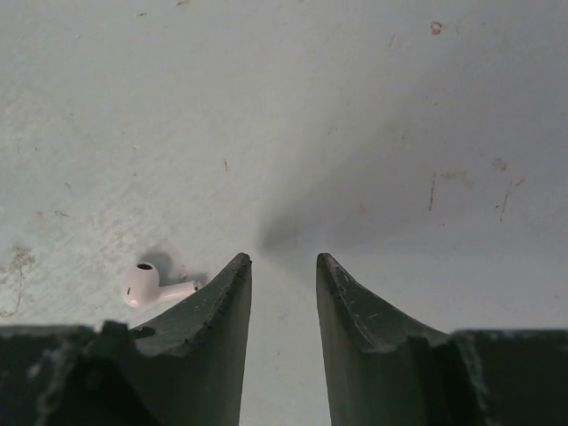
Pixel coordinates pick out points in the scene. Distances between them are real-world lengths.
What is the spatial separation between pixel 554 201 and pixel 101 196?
0.18 metres

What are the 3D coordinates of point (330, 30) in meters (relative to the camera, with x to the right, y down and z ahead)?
(0.016, -0.062, 0.129)

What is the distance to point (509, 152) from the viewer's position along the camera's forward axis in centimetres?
14.1

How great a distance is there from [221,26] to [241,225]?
0.07 m

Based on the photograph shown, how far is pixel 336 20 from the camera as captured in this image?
128 mm

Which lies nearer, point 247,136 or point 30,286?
point 247,136

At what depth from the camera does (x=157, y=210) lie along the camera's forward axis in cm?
15.5

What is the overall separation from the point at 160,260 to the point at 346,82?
0.10 metres

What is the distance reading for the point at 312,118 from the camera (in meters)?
0.14

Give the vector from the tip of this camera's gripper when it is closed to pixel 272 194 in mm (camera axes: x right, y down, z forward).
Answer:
(-3, -25, 1)

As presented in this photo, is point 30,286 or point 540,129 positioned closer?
point 540,129

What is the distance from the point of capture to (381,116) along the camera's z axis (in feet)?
0.46

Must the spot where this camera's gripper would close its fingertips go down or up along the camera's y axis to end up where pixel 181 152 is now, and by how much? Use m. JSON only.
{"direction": "up", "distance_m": 0.041}

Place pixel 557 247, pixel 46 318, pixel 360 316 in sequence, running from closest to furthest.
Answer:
pixel 360 316
pixel 557 247
pixel 46 318

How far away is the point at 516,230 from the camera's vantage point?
5.97 inches

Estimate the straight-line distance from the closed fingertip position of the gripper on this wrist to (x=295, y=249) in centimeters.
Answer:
1.1

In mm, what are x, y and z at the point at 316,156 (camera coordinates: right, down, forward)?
(12, -21, 144)

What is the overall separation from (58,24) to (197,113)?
0.06 m

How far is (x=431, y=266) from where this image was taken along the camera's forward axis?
0.520 feet

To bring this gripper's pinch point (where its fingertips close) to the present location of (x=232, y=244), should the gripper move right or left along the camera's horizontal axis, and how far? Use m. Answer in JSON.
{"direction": "left", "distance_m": 0.020}

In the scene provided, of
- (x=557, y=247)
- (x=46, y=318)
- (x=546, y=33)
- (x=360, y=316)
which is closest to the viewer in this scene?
(x=360, y=316)

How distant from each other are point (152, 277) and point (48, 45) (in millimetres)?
94

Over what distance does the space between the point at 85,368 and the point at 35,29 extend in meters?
0.14

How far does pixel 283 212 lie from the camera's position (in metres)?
0.15

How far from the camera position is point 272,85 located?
13.6 centimetres

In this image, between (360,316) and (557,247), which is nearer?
(360,316)

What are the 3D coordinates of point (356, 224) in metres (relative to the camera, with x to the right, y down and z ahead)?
(0.029, 0.005, 0.153)
